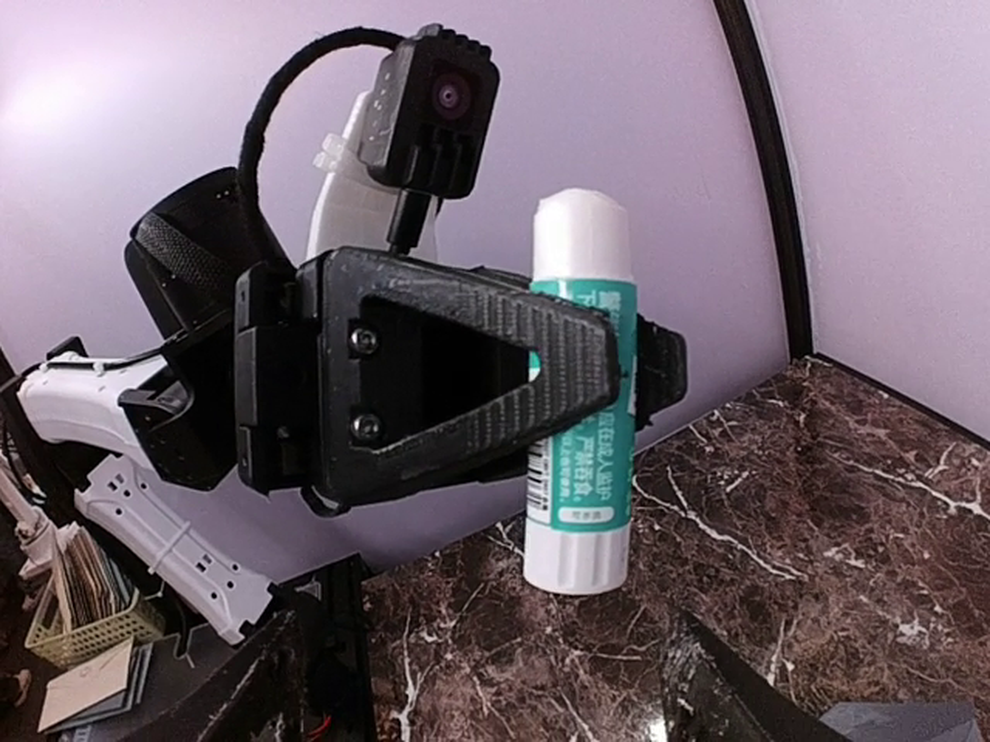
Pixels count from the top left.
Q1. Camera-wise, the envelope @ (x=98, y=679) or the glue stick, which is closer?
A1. the glue stick

